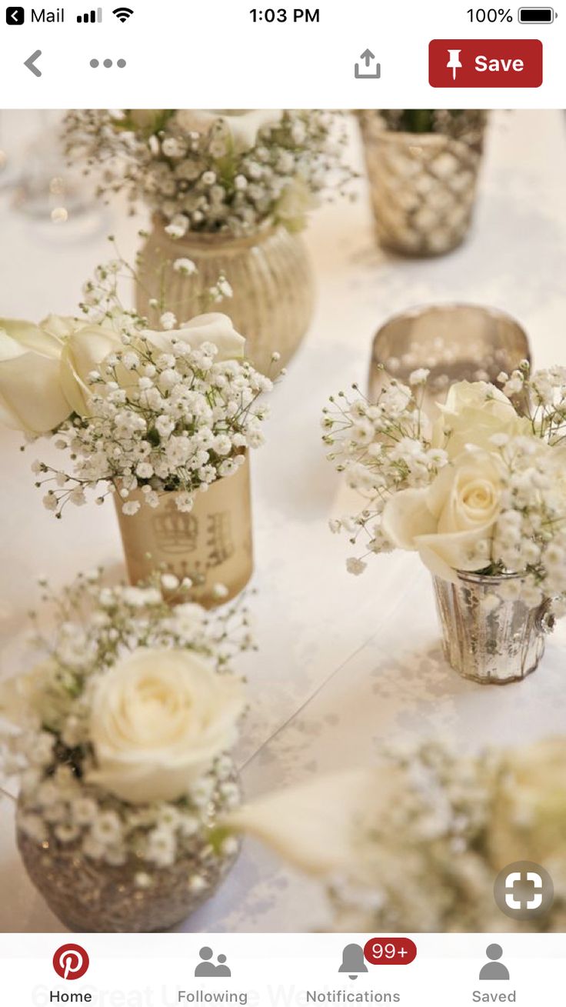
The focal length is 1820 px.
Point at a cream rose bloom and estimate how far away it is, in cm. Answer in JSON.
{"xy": [160, 723], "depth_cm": 72.3}
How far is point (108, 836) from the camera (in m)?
0.71
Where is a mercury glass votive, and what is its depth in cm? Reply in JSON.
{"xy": [446, 346], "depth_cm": 104.7}
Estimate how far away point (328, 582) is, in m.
0.93
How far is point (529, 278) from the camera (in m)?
1.11
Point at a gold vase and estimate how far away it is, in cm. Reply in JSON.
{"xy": [249, 277], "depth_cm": 99.9}
